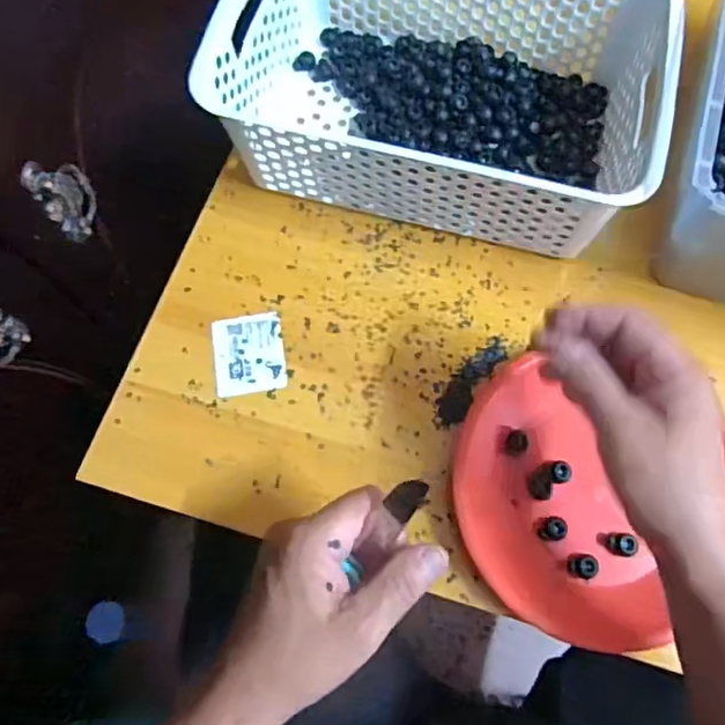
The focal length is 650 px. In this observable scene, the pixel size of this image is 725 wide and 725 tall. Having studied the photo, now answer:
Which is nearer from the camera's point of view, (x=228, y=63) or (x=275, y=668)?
(x=275, y=668)

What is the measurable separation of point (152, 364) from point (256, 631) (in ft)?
0.743

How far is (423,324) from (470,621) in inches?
21.57

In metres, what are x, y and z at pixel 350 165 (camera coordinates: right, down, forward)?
(-0.008, -0.138, 0.450)

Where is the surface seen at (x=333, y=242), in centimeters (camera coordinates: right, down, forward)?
(-2.2, -9.5, 51.0)

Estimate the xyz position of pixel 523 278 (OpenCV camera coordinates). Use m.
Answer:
(0.125, -0.066, 0.496)

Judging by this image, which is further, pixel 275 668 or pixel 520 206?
pixel 520 206

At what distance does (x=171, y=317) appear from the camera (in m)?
0.495

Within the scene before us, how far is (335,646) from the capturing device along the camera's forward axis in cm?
31.8

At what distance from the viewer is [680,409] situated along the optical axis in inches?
11.97

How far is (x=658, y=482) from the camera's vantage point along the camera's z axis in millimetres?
301

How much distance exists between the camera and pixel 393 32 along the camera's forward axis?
55.1 cm

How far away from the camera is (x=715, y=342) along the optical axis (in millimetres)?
469

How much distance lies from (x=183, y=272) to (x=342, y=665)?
312mm

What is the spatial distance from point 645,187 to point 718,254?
0.093m

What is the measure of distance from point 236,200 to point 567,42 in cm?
29.9

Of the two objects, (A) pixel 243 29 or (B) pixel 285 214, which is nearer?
(A) pixel 243 29

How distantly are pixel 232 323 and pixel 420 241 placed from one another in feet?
0.516

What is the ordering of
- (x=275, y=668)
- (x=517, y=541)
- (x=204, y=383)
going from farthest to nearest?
(x=204, y=383) → (x=517, y=541) → (x=275, y=668)

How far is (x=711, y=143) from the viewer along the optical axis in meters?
0.365

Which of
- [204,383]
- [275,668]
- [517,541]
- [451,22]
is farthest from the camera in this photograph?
[451,22]

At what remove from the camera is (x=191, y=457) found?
0.463 m

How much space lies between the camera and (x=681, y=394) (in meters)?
0.307
